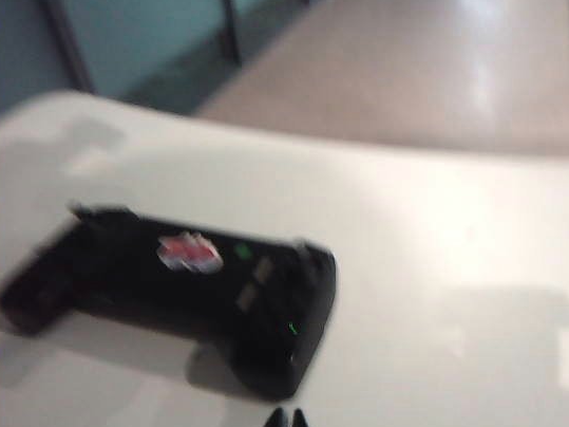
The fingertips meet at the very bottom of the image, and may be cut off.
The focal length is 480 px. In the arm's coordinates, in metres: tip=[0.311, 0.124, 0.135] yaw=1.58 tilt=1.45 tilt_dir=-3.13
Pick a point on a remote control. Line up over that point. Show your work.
Remote control: at (190, 283)
Spot straight below the gripper: below the picture
Error right in the picture ≈ -0.098 m
Error up in the picture ≈ 0.180 m
Picture right, in the arm's axes = (cos(yaw), sin(yaw)) = (cos(1.58), sin(1.58)) = (-0.009, 1.000)
Picture up, in the arm's axes = (-sin(yaw), cos(yaw)) = (-1.000, -0.009)
Move = error right × picture right + error up × picture up = -0.098 × (-0.009, 1.000) + 0.180 × (-1.000, -0.009) = (-0.179, -0.100) m
Target = tip + move = (0.311, 0.124) + (-0.179, -0.100) = (0.132, 0.024) m
Length of the move = √((-0.179)² + (-0.100)²) = 0.205 m
Lined up to begin with (within 0.02 m)? 0.205 ≥ 0.02, so no
